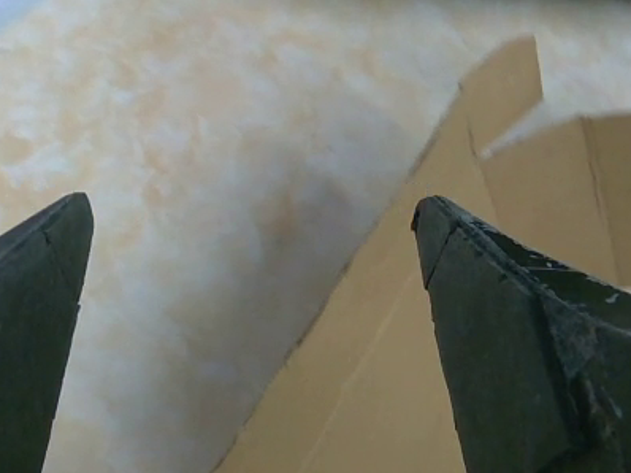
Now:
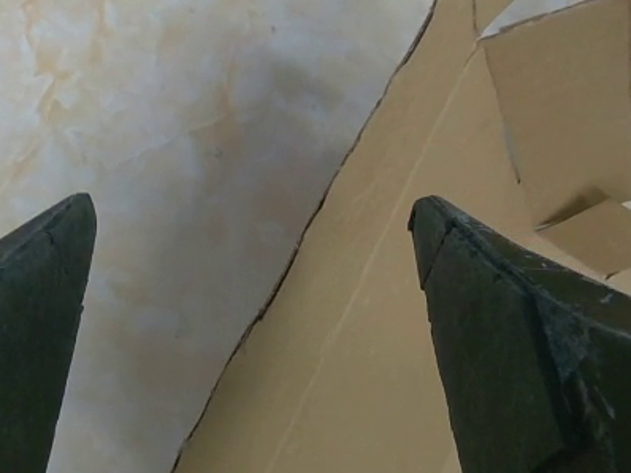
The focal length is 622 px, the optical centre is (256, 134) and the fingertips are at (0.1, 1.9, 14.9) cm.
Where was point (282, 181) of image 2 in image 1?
[326, 269]
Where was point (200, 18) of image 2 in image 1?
[272, 134]
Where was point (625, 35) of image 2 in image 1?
[584, 153]
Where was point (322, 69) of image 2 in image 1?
[366, 181]
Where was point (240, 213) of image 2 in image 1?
[291, 292]
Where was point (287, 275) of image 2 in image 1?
[314, 325]
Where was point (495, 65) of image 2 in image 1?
[490, 181]
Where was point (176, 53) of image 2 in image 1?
[251, 160]
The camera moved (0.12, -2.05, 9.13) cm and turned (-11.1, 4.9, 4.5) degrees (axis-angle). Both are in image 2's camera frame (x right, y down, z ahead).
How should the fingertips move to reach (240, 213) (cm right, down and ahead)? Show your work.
Same point in image 1: (291, 292)
Lens distortion: small
Without the rotation = (291, 292) rotated by (11.1, -4.9, -4.5) degrees = (245, 167)
Disparity in y = 167 - 213 = -46 px
Pixels from centre = 167 - 134 = 33 px
Depth = (focal length × move down - pixels from centre × move ahead) / disparity = (622 × (-2.05) - 33 × 9.13) / (-46) = (-1275.1 - 301.29) / (-46) = -1576.39 / (-46) = 34.3 cm
Right of the camera = (x - centre x) × depth / focal length = (240 - 256) × 34.3 / 622 = -0.9 cm
Down from the camera = (y - centre y) × depth / focal length = (213 - 134) × 34.3 / 622 = 4.4 cm
Offset = (right, down, depth) - fingertips = (-0.9, 4.4, 34.3) - (0.1, 1.9, 14.9) = (-1.0, 2.5, 19.4) cm
Between the fingers? no
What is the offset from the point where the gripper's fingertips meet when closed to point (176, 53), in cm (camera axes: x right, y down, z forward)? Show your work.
Same point in image 1: (251, 160)
Lens distortion: small
Without the rotation = (251, 160) rotated by (11.1, -4.9, -4.5) degrees = (194, 41)
Disparity in x = 194 - 176 = 18 px
Pixels from centre = 194 - 256 = -62 px
Depth = (focal length × move right - pixels from centre × move ahead) / disparity = (622 × 0.12 - (-62) × 9.13) / 18 = (74.64 - (-566.06)) / 18 = 640.7 / 18 = 35.6 cm
Right of the camera = (x - centre x) × depth / focal length = (176 - 256) × 35.6 / 622 = -4.6 cm
Down from the camera = (y - centre y) × depth / focal length = (53 - 134) × 35.6 / 622 = -4.6 cm
Offset = (right, down, depth) - fingertips = (-4.6, -4.6, 35.6) - (0.1, 1.9, 14.9) = (-4.7, -6.5, 20.7) cm
Between the fingers? no
